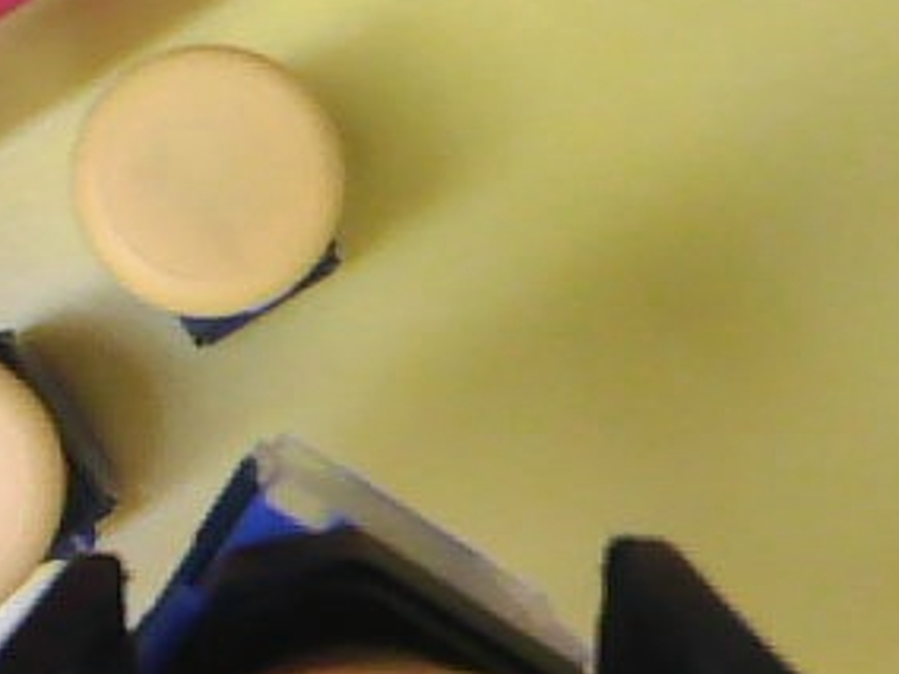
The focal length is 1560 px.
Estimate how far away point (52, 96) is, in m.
0.287
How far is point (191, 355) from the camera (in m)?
0.288
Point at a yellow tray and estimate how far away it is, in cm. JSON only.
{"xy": [830, 26], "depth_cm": 30.3}
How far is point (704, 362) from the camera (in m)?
0.293
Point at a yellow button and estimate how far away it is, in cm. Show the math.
Pixel: (204, 156)
Edge pixels: (113, 86), (303, 276)
Size in the image = √((303 - 113)² + (276 - 86)²) = 269 px
Physical size ≈ 3.8 cm
Distance = focal length · physical size / size in the image = 1560 · 3.8 / 269 = 22.0 cm
